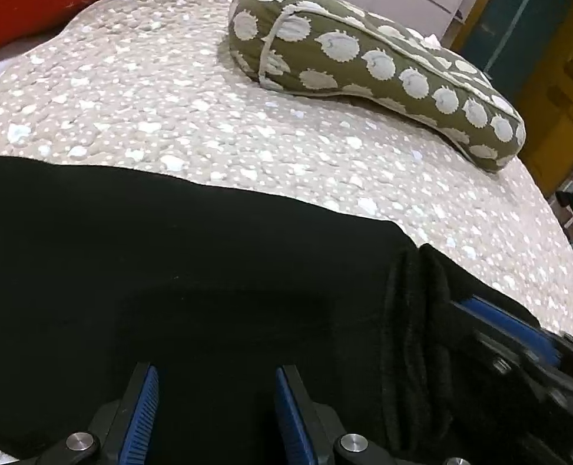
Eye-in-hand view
1. What's the distance from my viewpoint to the spot at (21, 362)?
[a] 7 inches
[b] 4 inches
[b] 4 inches
2. How much is the distance from the spot at (306, 20) to the spot at (129, 291)?
[a] 25 inches
[b] 12 inches
[c] 52 inches
[d] 6 inches
[b] 12 inches
3. What distance separates the spot at (129, 291) from the camera?
[a] 6 inches
[b] 11 inches
[c] 22 inches
[a] 6 inches
4. Which of the spot at (376, 53) and the spot at (445, 26) is at the front, depth-wise?
[a] the spot at (445, 26)
[b] the spot at (376, 53)
[b] the spot at (376, 53)
5. distance camera the spot at (320, 116)
[a] 10 inches
[b] 7 inches
[c] 14 inches
[c] 14 inches
6. hey which is further back, the spot at (108, 377) or the spot at (306, 20)
[a] the spot at (306, 20)
[b] the spot at (108, 377)
[a] the spot at (306, 20)
7. What distance separates the spot at (108, 377) from the spot at (445, 26)?
[a] 93 inches
[b] 197 inches
[c] 44 inches
[d] 418 inches
[a] 93 inches
